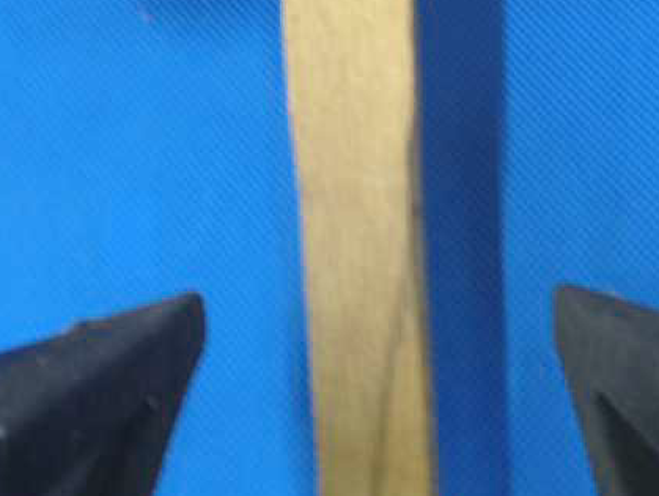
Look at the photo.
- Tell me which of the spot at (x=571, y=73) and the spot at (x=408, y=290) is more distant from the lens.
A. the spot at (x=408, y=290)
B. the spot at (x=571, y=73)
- B.
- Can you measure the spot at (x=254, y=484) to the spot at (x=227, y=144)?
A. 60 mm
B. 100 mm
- A.
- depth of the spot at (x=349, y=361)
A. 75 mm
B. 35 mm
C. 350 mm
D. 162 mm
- D.
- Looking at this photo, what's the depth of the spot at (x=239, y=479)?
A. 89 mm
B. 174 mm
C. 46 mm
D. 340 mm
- B.
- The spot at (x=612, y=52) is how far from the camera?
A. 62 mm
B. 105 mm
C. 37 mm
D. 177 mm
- D.
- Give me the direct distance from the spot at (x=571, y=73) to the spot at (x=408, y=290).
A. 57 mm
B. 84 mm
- A.
